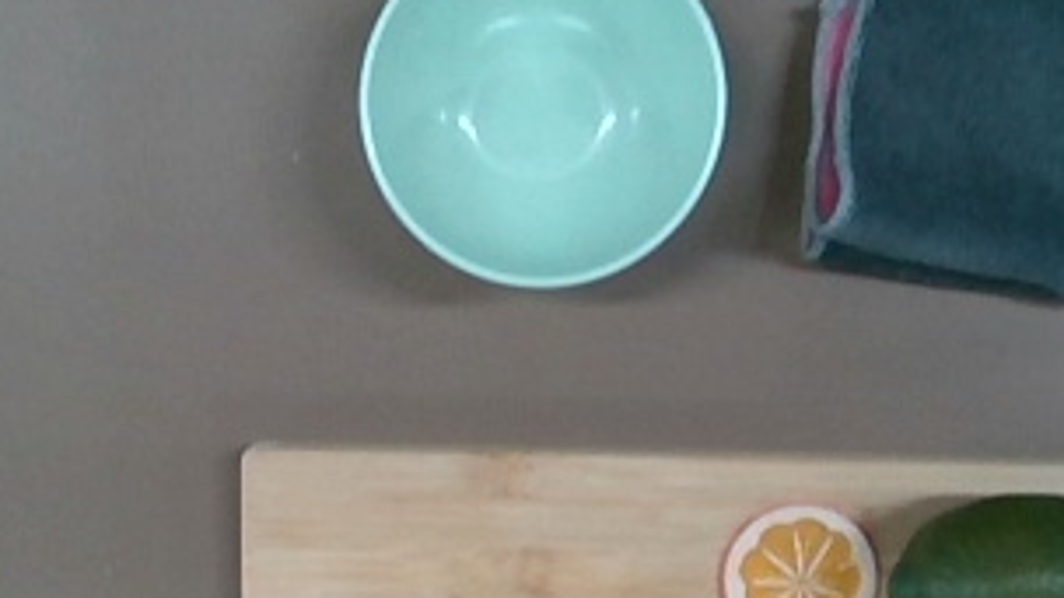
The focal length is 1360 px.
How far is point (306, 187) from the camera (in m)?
0.502
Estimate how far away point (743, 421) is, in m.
0.511
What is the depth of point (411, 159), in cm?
46.6
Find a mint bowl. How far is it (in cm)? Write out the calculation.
Location: (540, 82)
Edge pixels: (362, 101), (726, 101)
Apparent span = 726 - 362 = 364 px
Actual span: about 12.0 cm
Depth = focal length * actual span / apparent span = 1360 * 12.0 / 364 = 44.8 cm
